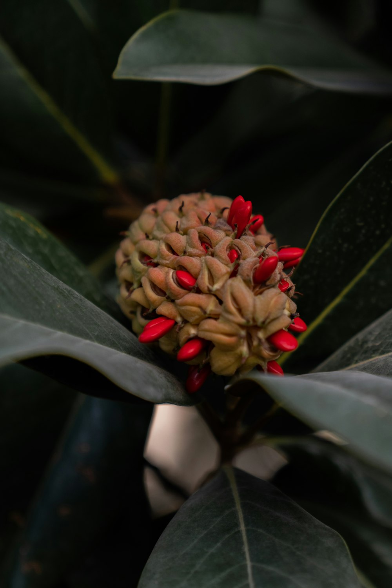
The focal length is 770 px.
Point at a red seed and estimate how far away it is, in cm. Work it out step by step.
Position in the image: (156, 331)
Endpoints: (139, 340), (175, 321)
Size in pixels = sqrt((175 - 139)^2 + (340 - 321)^2) = 41 px
True size: about 1.2 cm
Depth = focal length * true size / size in pixels = 770 * 1.2 / 41 = 22.5 cm
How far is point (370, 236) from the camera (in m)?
0.273
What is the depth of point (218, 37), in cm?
29.9
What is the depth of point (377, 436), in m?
0.174
